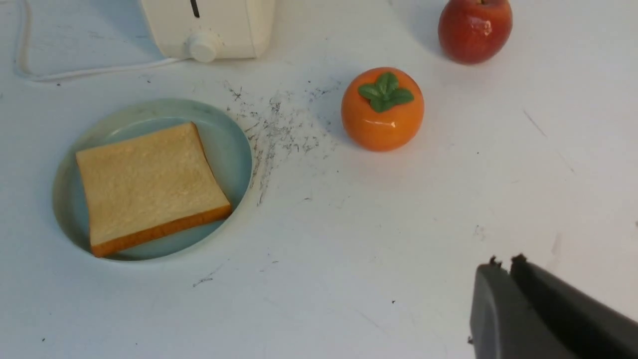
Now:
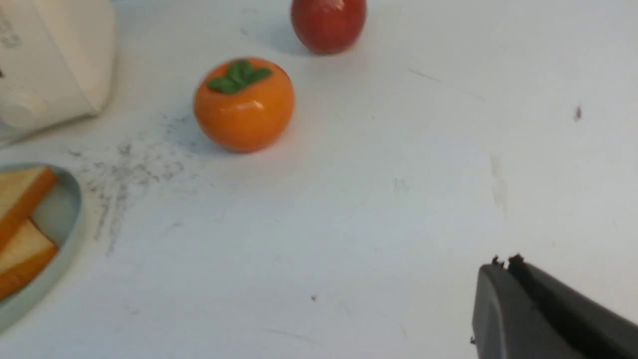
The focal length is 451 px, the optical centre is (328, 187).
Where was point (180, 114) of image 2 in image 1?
[321, 84]
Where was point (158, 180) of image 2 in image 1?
[298, 150]
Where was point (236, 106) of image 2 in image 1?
[376, 121]
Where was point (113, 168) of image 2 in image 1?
[265, 123]
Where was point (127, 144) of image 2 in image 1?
[278, 102]
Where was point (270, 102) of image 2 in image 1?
[402, 124]
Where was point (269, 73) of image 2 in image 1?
[410, 98]
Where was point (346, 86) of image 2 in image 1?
[466, 107]
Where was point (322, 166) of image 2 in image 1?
[425, 186]
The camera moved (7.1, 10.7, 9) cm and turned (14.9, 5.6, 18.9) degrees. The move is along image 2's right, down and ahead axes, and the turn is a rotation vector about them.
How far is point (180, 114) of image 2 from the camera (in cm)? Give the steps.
Same point in image 1: (321, 84)
Lens distortion: small
Corrected for the turn = (321, 84) rotated by (-14.9, -5.6, -18.9) degrees = (264, 216)
Parallax in y = 216 − 114 = 102 px
Pixels from centre = 216 − 187 = 29 px
Depth = (focal length × move down − pixels from centre × move ahead) / parallax = (451 × 10.7 − 29 × 9) / 102 = (4825.7 − 261) / 102 = 4564.7 / 102 = 44.8 cm
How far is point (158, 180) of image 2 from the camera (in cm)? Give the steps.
Same point in image 1: (298, 150)
Lens distortion: small
Corrected for the turn = (298, 150) rotated by (-14.9, -5.6, -18.9) degrees = (262, 286)
Parallax in y = 286 − 180 = 106 px
Pixels from centre = 286 − 187 = 99 px
Depth = (focal length × move down − pixels from centre × move ahead) / parallax = (451 × 10.7 − 99 × 9) / 106 = (4825.7 − 891) / 106 = 3934.7 / 106 = 37.1 cm
